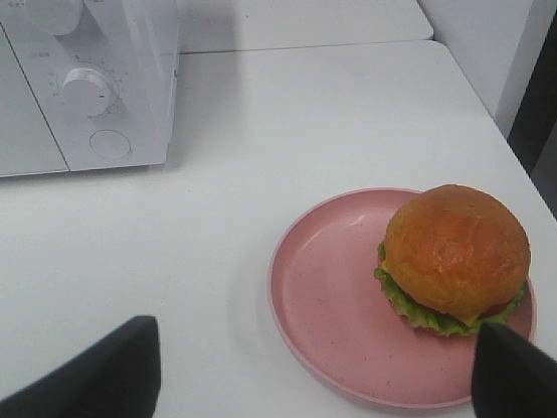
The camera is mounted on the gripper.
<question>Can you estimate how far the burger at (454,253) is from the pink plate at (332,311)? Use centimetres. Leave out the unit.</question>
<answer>11.4</answer>
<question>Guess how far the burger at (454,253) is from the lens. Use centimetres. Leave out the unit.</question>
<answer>31.4</answer>
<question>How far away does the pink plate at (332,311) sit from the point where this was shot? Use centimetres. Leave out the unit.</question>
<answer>38.5</answer>
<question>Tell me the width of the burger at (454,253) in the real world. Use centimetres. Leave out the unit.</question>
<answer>10.3</answer>
